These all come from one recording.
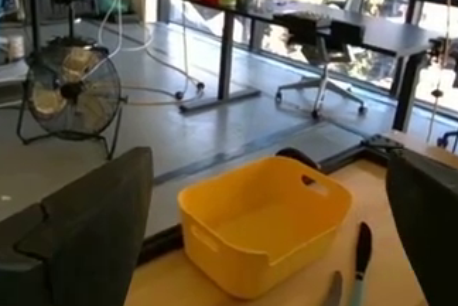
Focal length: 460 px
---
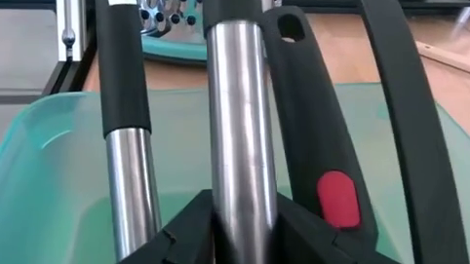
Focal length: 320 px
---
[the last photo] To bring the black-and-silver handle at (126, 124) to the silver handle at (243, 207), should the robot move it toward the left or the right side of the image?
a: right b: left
a
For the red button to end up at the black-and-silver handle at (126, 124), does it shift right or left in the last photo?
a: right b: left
b
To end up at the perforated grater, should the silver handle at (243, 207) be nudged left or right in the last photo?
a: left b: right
a
